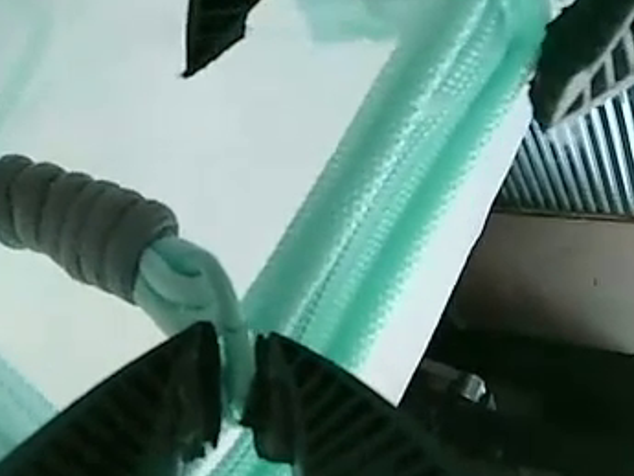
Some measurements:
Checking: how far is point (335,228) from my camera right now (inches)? 6.1 inches
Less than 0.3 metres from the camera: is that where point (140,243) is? Yes
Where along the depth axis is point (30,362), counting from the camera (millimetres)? 343 millimetres
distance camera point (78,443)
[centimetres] 10.4 centimetres
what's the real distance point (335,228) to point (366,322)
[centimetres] 2.3 centimetres
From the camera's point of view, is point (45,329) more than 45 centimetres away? No
